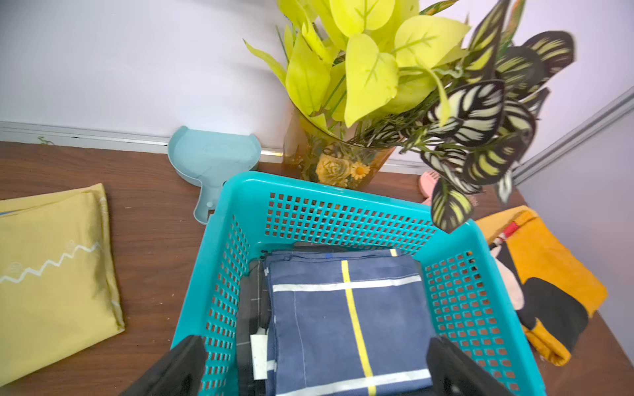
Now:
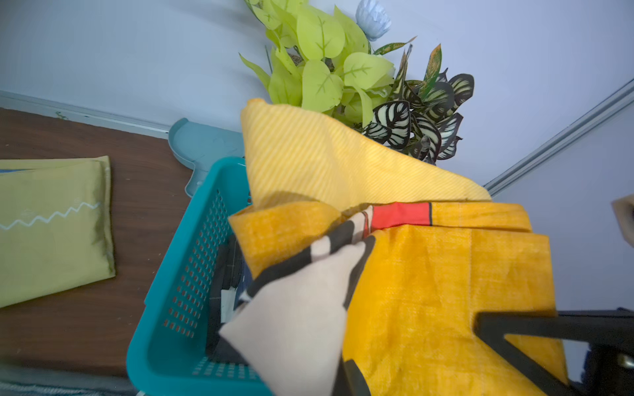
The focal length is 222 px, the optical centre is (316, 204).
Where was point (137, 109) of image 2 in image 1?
[129, 122]
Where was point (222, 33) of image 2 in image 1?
[217, 17]
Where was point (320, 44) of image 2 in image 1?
[361, 10]
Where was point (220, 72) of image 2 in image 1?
[219, 67]
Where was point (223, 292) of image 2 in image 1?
[253, 338]
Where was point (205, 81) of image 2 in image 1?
[202, 81]
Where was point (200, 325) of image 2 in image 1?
[229, 380]
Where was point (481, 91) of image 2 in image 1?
hidden
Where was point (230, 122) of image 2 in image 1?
[236, 125]
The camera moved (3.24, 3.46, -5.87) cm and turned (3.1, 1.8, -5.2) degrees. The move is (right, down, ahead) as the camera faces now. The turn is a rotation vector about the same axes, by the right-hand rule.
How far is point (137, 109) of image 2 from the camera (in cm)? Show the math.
Match in image 1: (129, 122)
Lens distortion: small
Corrected for the turn = (129, 122) rotated by (-3.1, -1.8, 5.2) degrees = (129, 117)
Shift in x = 129 - 137 = -8 px, too small to triangulate
Estimated depth ~ 41.6 cm
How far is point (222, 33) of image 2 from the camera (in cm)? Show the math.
Match in image 1: (217, 17)
Lens distortion: small, but non-square pixels can throw off triangulation
Estimated depth ~ 33.5 cm
